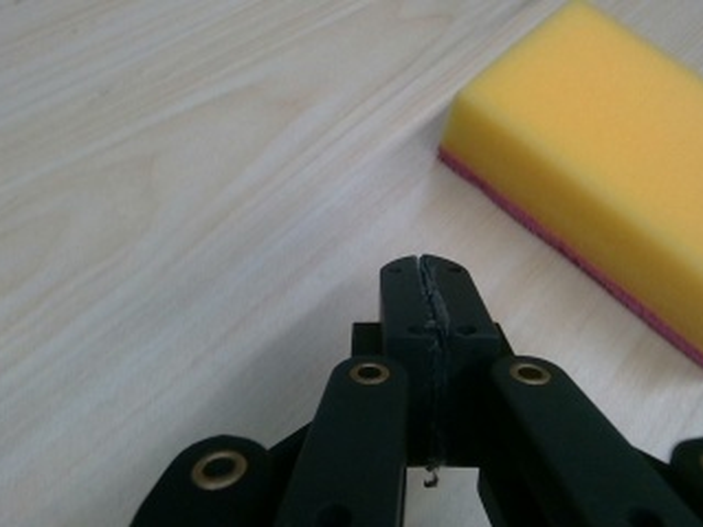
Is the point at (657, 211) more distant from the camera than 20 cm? no
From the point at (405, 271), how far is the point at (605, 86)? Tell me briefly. Close to 9.4 cm.
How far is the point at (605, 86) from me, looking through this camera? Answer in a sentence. It's 14.1 cm away.
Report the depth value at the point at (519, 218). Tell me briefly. Depth: 15.2 cm.
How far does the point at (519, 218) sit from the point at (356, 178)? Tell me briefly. ~5.5 cm
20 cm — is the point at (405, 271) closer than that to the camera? yes
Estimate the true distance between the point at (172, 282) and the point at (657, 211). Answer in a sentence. It comes to 13.5 cm.
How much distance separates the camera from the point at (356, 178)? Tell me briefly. Depth: 15.8 cm.
